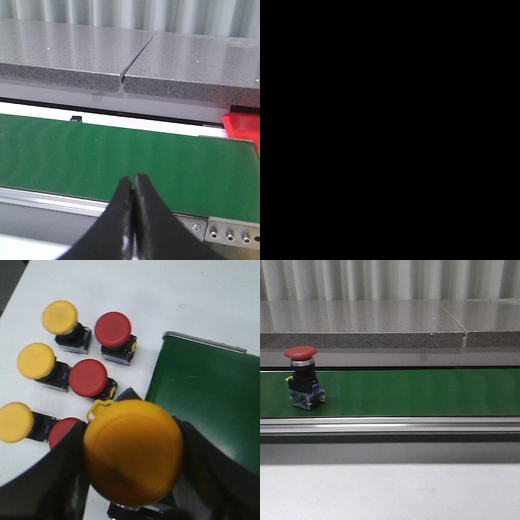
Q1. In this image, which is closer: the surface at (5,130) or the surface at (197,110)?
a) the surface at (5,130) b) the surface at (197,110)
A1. a)

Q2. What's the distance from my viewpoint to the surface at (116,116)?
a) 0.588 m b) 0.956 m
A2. a)

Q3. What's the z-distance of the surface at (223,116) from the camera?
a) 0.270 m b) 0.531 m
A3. b)

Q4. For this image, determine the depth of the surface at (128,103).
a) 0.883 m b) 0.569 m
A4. b)

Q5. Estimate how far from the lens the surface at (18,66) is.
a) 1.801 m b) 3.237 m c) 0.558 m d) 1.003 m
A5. c)

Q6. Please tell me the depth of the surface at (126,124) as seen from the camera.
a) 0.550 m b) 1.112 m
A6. a)

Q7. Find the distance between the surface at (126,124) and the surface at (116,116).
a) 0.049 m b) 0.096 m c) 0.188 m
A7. a)

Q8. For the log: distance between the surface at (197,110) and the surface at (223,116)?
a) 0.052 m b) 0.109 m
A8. a)

